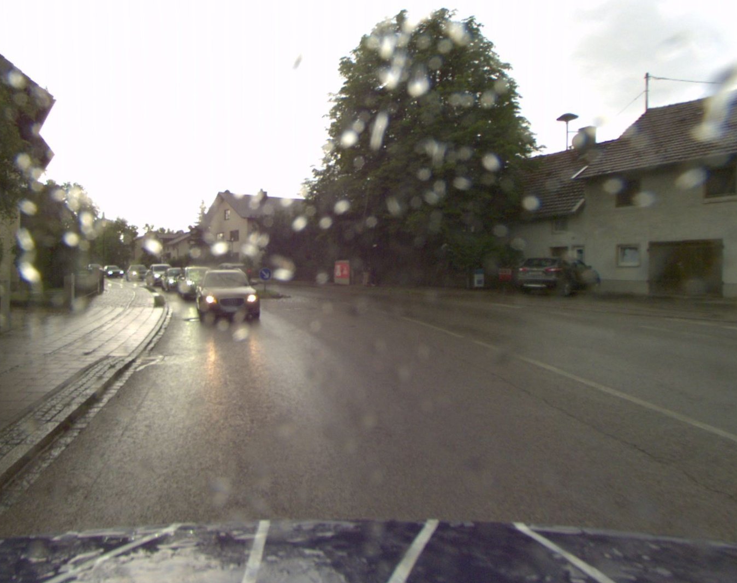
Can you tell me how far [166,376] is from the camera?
7119 millimetres

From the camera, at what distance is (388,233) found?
25.2 metres

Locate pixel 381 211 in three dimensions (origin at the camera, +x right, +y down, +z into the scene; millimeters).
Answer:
(286, -4011, 25214)

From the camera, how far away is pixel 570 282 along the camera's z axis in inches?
848

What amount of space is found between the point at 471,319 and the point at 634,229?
12.8 meters

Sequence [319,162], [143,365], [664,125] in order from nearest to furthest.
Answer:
[143,365]
[664,125]
[319,162]

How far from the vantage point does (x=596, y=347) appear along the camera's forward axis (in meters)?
10.3

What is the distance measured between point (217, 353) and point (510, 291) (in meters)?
18.5

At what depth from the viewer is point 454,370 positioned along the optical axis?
8.14m

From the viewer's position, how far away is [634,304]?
19526 millimetres

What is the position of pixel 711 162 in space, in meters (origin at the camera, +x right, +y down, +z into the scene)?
(12.40, -4.92, 21.79)

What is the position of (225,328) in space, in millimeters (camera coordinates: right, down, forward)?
(-3854, 981, 12558)

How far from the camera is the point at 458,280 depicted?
2550 centimetres

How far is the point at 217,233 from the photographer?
6253 cm

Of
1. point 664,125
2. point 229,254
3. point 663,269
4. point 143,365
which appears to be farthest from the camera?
point 229,254

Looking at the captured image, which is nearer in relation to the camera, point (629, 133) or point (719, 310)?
point (719, 310)

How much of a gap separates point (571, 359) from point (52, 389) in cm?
799

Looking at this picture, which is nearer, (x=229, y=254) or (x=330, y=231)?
(x=330, y=231)

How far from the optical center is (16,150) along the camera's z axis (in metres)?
7.80

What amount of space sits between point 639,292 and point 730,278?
3108mm

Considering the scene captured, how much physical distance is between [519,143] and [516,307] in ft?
32.0

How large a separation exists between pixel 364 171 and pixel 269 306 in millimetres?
10529
